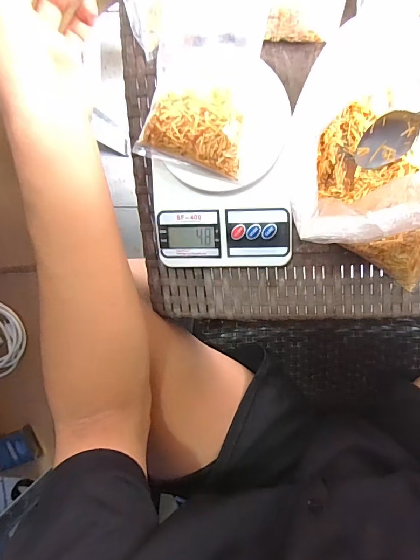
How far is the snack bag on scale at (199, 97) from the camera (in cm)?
29.5
